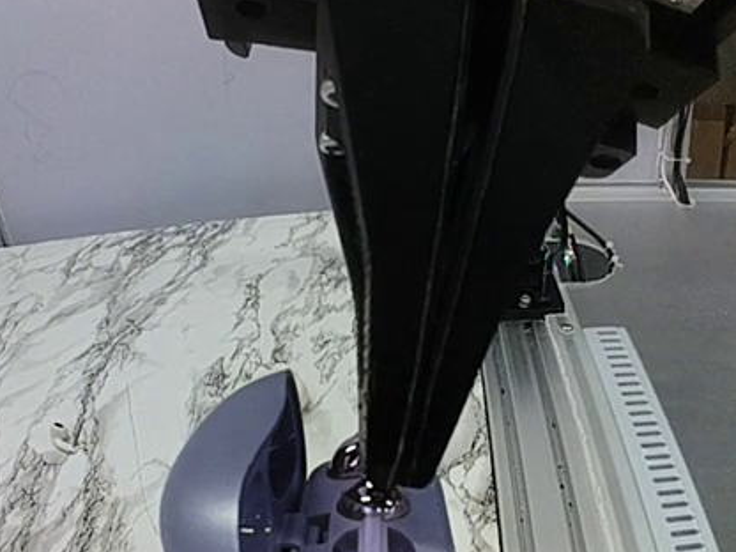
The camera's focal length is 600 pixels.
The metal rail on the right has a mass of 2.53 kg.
> Taking depth into account, what's the distance between the spot at pixel (572, 278) and the oval lavender-purple plastic charging case seen at (227, 519) (cm)?
52.6
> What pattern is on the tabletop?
White marble with grey-black veins
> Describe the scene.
A black gripper reaches down over an open, rounded purple case on a work surface. A small white object lies off to the left. On the right are a metal rail and a slotted, light-coloured strip beside a grey surface.
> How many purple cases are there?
There is one purple case.
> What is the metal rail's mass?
2.53 kg
